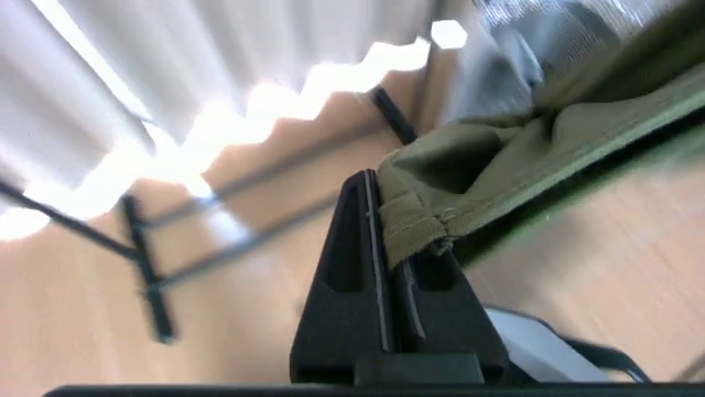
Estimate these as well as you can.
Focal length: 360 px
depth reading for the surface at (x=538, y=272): 33.5 in
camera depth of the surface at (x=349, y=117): 41.8 in
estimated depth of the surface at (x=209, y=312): 32.8 in
